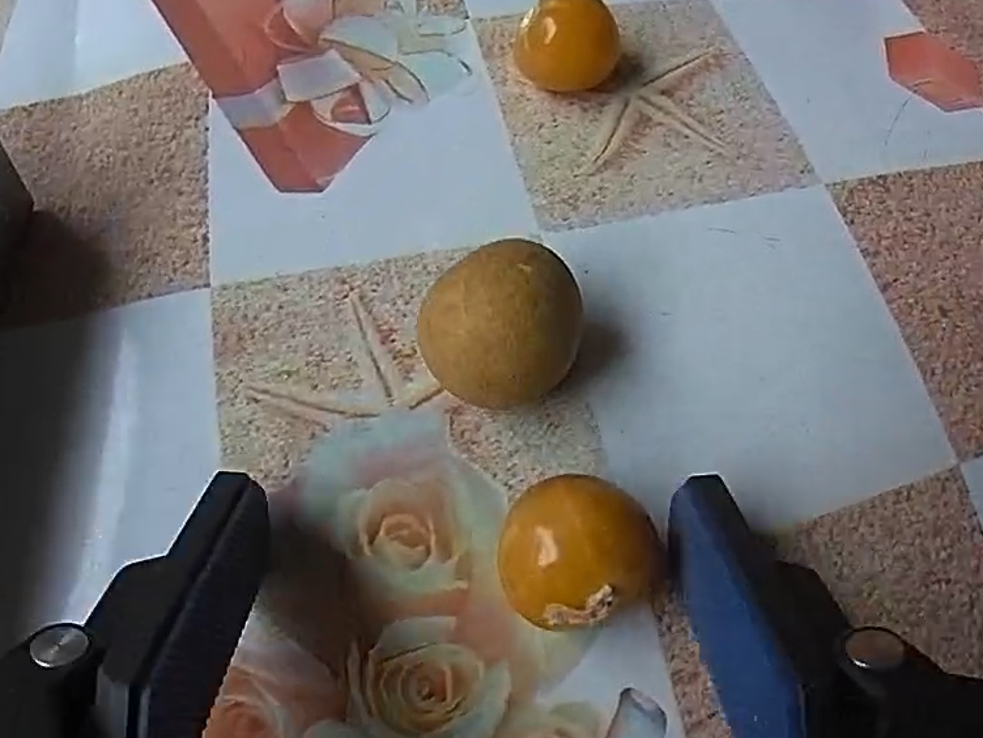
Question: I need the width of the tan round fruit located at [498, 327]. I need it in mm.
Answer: 26 millimetres

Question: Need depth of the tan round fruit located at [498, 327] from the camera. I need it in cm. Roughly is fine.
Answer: 12 centimetres

